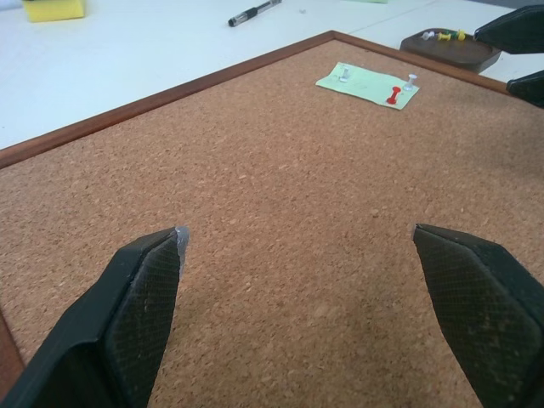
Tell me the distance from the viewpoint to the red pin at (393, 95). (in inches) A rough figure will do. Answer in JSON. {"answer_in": 10}
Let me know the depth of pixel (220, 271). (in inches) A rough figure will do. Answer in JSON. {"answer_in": 6}
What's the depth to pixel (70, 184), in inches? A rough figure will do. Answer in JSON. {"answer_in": 7}
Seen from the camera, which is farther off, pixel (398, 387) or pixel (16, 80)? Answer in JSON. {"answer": "pixel (16, 80)"}
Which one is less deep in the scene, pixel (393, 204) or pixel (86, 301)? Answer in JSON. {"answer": "pixel (86, 301)"}
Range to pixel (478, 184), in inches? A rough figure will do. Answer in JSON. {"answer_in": 8}
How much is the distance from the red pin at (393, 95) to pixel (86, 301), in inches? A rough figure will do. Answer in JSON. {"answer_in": 10}
